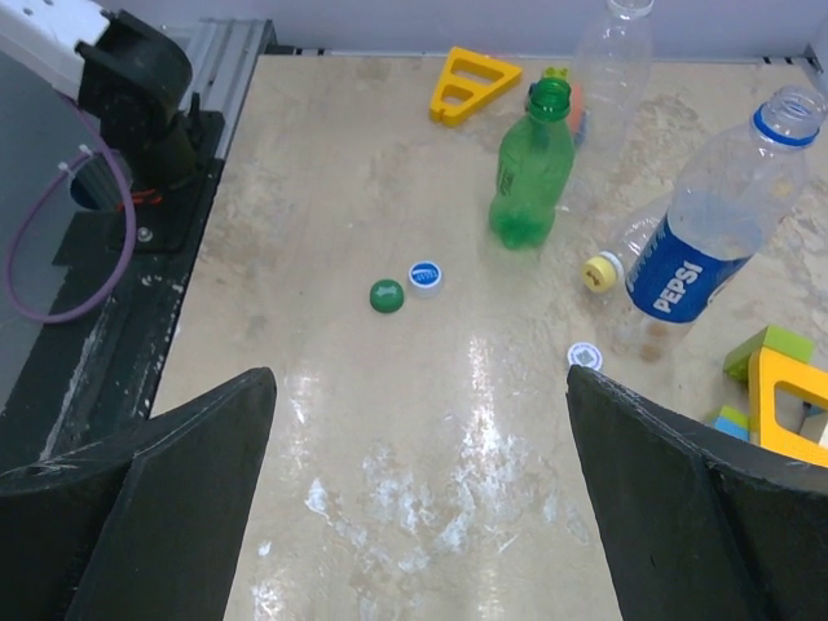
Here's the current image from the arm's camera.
- Suppose the camera were aimed squarely at the white cap near (423, 274). Which way, left or right, should it pan to center the green cap near (550, 93)?
= right
- From the camera's view, would pushing the white cap near (423, 274) on its left side make it slide toward the green cap near (550, 93)?
= yes
